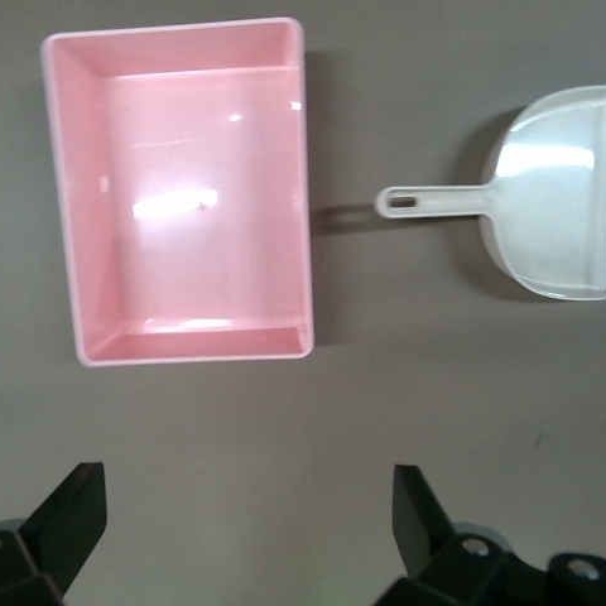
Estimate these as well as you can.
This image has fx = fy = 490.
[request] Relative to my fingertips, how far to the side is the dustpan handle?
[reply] It's 13.1 cm right.
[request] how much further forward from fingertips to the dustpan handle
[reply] Roughly 35.5 cm ahead of the tips.
